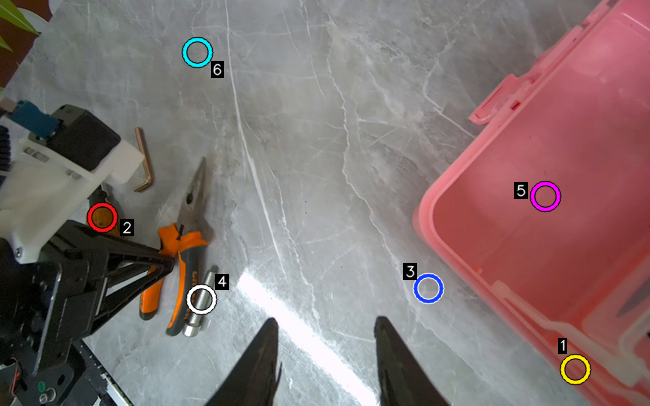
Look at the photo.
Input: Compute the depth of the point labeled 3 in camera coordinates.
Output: Around 20.4 centimeters.
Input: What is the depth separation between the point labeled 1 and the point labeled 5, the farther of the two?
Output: Around 6.9 centimeters.
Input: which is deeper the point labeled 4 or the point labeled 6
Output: The point labeled 6.
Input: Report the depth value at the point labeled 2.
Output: Around 24.6 centimeters.
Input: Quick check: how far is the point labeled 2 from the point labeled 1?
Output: Around 39.9 centimeters.
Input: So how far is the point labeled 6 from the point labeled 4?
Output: Around 26.3 centimeters.
